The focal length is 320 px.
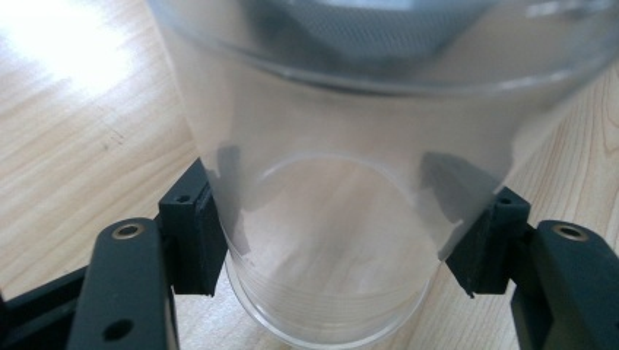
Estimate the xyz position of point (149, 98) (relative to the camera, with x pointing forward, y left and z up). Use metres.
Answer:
(0.221, 0.111, 0.053)

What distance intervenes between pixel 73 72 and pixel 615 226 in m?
0.370

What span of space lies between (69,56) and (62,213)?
0.138 meters

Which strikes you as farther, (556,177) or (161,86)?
(161,86)

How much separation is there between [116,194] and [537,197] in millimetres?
251

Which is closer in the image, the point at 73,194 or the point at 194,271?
the point at 194,271

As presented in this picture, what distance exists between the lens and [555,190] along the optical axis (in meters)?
0.193

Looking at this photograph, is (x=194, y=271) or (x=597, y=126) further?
(x=597, y=126)

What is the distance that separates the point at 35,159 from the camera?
0.193 metres

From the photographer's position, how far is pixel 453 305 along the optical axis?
157 mm

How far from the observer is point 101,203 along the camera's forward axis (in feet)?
0.588

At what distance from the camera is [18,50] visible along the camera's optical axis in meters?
0.242

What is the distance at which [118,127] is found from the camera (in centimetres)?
20.7

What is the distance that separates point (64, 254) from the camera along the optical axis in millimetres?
164

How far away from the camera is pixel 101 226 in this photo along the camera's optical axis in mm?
172

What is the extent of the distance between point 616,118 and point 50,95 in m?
0.402

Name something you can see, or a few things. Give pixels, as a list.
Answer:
- clear plastic cup (343,190)

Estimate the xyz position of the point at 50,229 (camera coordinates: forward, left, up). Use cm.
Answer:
(17.0, 14.0, -3.0)
